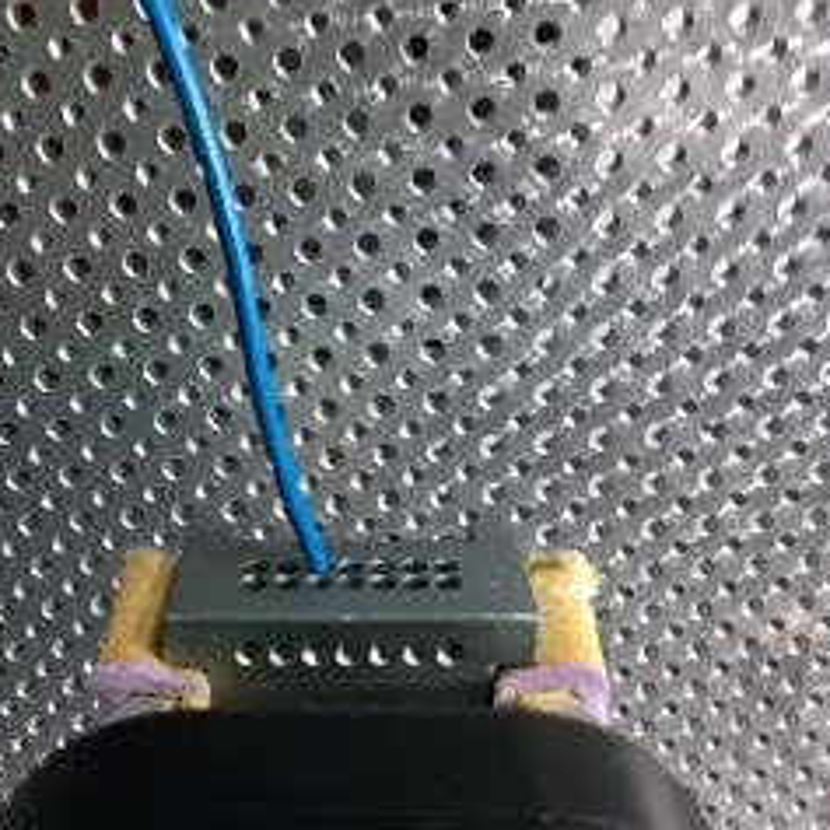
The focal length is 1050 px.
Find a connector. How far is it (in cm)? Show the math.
Position in the image: (348, 593)
Opposite edges: (155, 616), (537, 616)
Span in the image = 537 − 155 = 382 px
Physical span ≈ 4.1 cm
Depth = focal length × physical span / span in the image = 1050 × 4.1 / 382 = 11.3 cm
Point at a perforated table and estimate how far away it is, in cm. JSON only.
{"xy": [733, 337], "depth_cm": 37.0}
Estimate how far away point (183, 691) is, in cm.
11.4
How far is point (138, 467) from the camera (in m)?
0.398
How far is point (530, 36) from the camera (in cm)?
32.6
